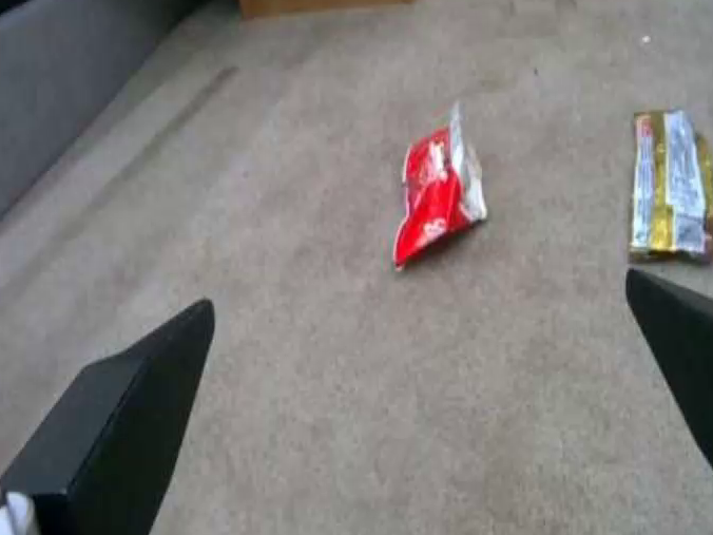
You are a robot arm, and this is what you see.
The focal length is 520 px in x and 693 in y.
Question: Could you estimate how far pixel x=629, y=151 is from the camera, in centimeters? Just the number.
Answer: 54.1

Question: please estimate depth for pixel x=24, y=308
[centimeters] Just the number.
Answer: 61.4

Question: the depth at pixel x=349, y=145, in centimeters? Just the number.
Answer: 68.7

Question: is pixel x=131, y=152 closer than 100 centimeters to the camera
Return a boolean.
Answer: true

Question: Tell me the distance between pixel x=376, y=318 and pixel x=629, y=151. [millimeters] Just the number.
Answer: 310

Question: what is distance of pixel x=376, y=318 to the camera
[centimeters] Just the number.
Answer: 47.4

